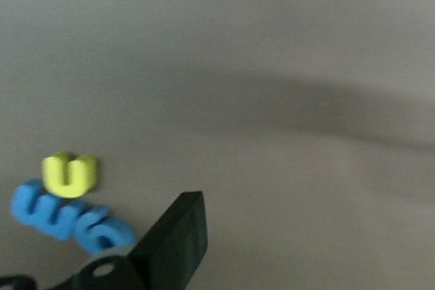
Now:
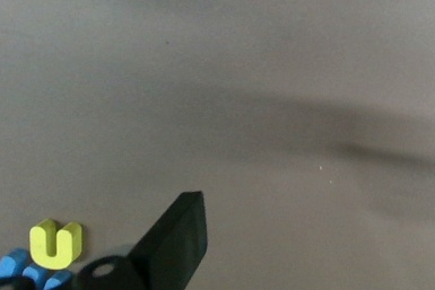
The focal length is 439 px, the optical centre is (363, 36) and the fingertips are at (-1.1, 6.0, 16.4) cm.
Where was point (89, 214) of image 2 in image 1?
[101, 147]
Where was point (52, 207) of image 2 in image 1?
[65, 141]
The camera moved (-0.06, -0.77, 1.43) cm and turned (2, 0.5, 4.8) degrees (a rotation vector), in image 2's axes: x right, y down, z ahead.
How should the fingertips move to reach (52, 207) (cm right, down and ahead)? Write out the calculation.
Match in image 1: (65, 141)
Lens distortion: small
With the camera's turn undone = (65, 141) rotated by (-2, -0.5, -4.8) degrees = (67, 183)
Shift in y = 183 - 207 = -24 px
Pixels from centre = 183 - 36 = 147 px
Depth = (focal length * move down - pixels from centre * move ahead) / shift = (439 * (-0.77) - 147 * 1.43) / (-24) = (-338.03 - 210.21) / (-24) = -548.24 / (-24) = 22.8 cm
Right of the camera ~ -16.4 cm
Down from the camera ~ 9.0 cm
Offset = (right, down, depth) - fingertips = (-16.4, 9.0, 22.8) - (-1.1, 6.0, 16.4) = (-15.3, 3.0, 6.4) cm
Between the fingers? no
